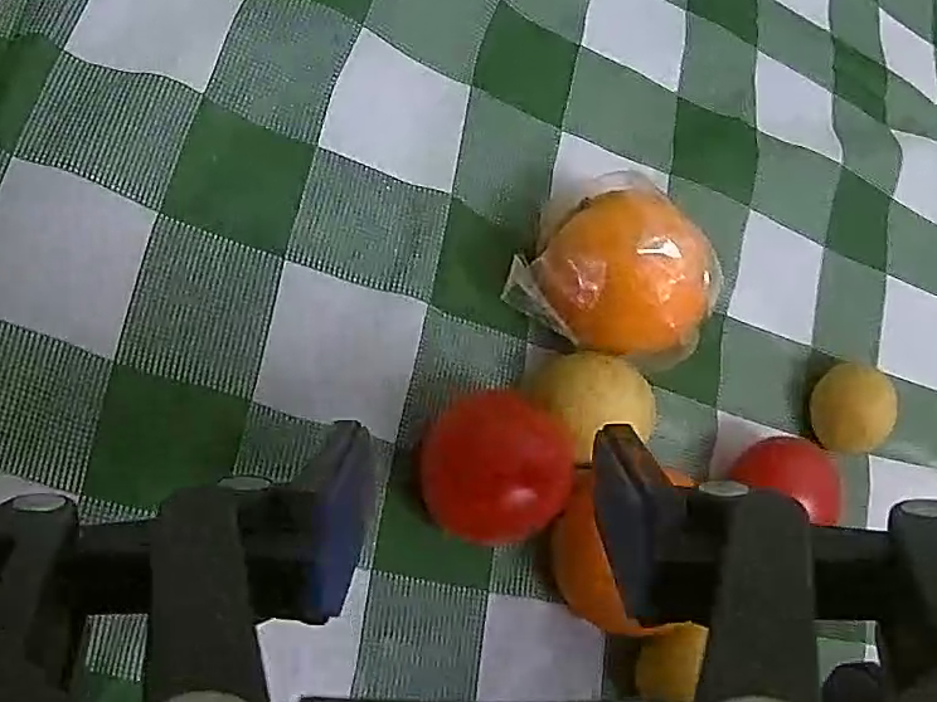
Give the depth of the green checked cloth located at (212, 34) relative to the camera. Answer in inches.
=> 7.9 in
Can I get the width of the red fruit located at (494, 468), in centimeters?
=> 3.1 cm
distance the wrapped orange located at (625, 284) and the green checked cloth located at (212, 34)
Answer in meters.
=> 0.106 m
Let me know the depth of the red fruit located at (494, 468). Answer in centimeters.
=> 17.8 cm
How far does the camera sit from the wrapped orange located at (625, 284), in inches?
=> 7.9 in
